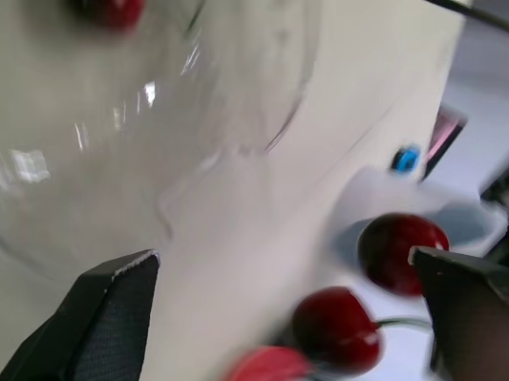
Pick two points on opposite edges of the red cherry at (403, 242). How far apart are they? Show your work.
Real size ≈ 2.5 cm
Opposite edges: (378, 285), (419, 217)
Size in pixels = √((419 - 378)² + (285 - 217)²) = 79 px
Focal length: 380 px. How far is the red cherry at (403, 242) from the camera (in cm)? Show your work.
Distance from the camera = focal length · real size / size in pixels = 380 · 2.5 / 79 = 12.0 cm
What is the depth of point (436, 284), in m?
0.090
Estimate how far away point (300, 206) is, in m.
0.406
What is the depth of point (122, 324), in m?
0.073
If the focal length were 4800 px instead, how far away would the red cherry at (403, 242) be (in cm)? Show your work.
Distance from the camera = focal length · real size / size in pixels = 4800 · 2.5 / 79 = 151.9 cm
